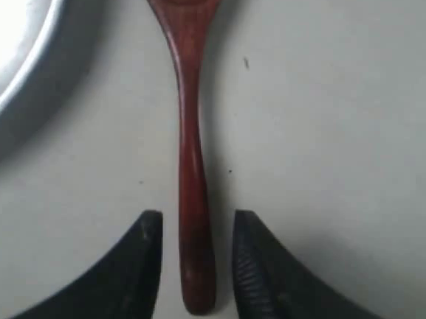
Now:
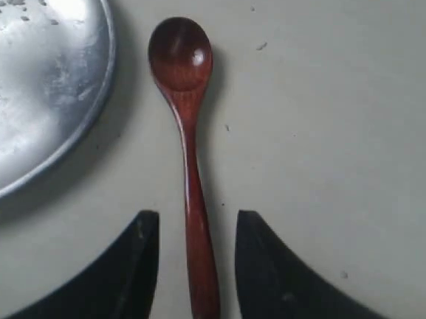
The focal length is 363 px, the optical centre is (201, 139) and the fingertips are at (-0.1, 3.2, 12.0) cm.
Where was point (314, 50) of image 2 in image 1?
out of view
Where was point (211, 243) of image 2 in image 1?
[209, 226]
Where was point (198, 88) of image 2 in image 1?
[207, 1]
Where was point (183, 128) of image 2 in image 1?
[182, 70]
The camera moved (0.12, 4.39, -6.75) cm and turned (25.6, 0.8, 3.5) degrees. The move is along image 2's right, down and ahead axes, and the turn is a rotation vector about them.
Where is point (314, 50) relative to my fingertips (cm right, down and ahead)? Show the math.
Match in image 1: out of view, so can't triangulate
Estimated depth ≈ 25.2 cm
Right of the camera = (x - centre x) * depth / focal length = (314 - 201) * 25.2 / 363 = 7.8 cm
Down from the camera = (y - centre y) * depth / focal length = (50 - 139) * 25.2 / 363 = -6.2 cm
Offset = (right, down, depth) - fingertips = (7.8, -6.2, 25.2) - (-0.1, 3.2, 12.0) = (7.9, -9.4, 13.2) cm
Between the fingers? no
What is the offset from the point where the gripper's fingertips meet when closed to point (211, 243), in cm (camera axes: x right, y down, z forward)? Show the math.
Match in image 1: (209, 226)
Lens distortion: small
With the camera's turn undone = (209, 226) rotated by (-25.6, -0.8, -3.5) degrees = (218, 433)
Parallax in y = 433 - 243 = 190 px
Pixels from centre = 433 - 139 = 294 px
Depth = (focal length * move down - pixels from centre * move ahead) / parallax = (363 * 4.39 - 294 * (-6.75)) / 190 = (1593.57 - (-1984.5)) / 190 = 3578.07 / 190 = 18.8 cm
Right of the camera = (x - centre x) * depth / focal length = (211 - 201) * 18.8 / 363 = 0.5 cm
Down from the camera = (y - centre y) * depth / focal length = (243 - 139) * 18.8 / 363 = 5.4 cm
Offset = (right, down, depth) - fingertips = (0.5, 5.4, 18.8) - (-0.1, 3.2, 12.0) = (0.6, 2.2, 6.8) cm
Between the fingers? no
